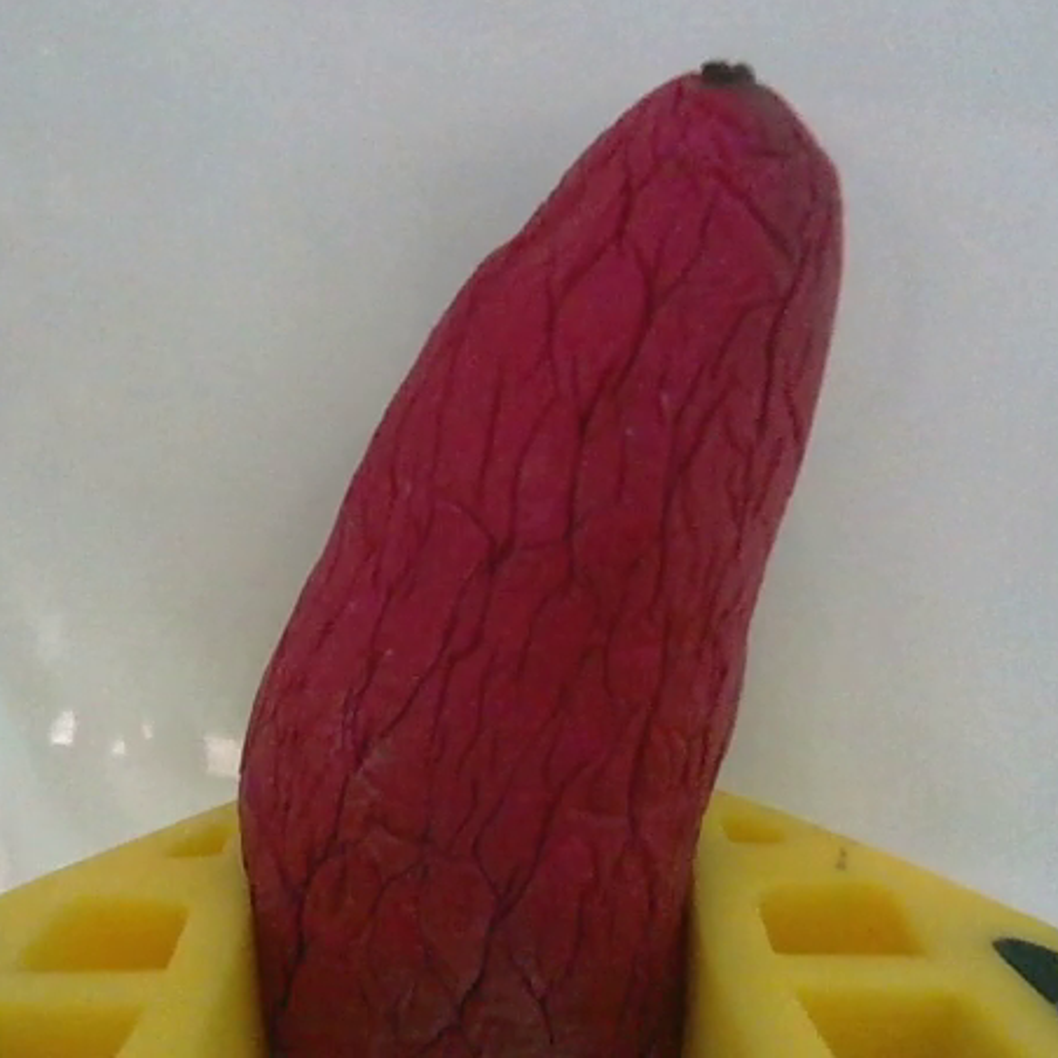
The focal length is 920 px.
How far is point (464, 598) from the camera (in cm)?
6.0
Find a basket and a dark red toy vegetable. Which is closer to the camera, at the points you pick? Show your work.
Basket: at (59, 289), depth ≈ 8.9 cm
Dark red toy vegetable: at (551, 544), depth ≈ 6.0 cm
Comparison: 6.0 < 8.9
Closer to the camera: dark red toy vegetable
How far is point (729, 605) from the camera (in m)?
0.06
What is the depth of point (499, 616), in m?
0.06
